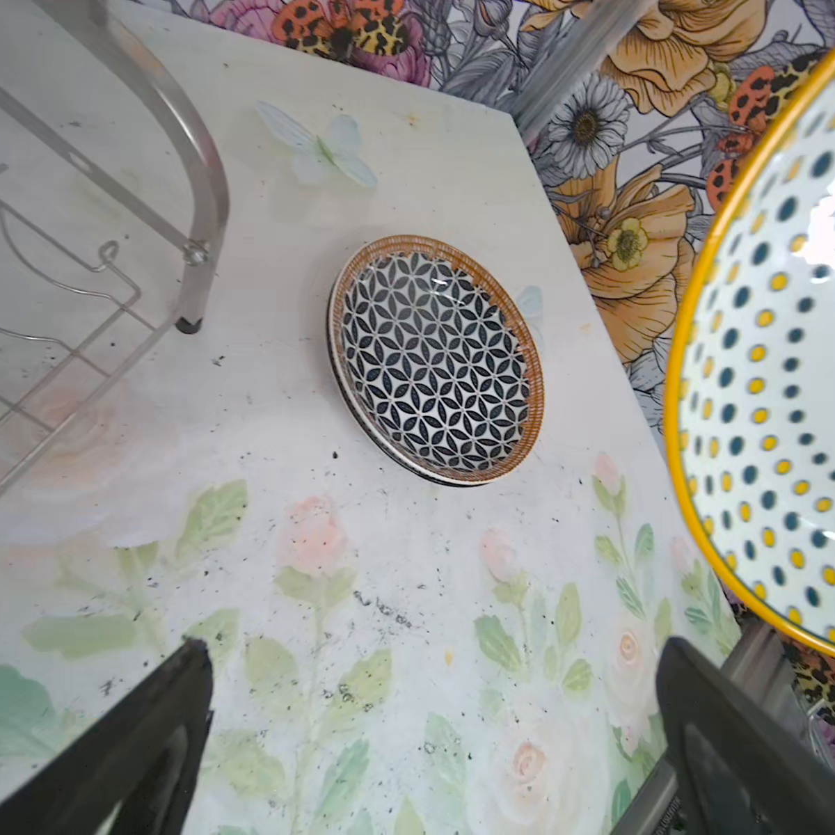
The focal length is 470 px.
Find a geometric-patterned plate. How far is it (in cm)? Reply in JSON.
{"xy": [438, 361], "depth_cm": 40.7}
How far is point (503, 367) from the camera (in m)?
0.433
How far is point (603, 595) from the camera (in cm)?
44.1
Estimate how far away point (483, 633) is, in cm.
35.6
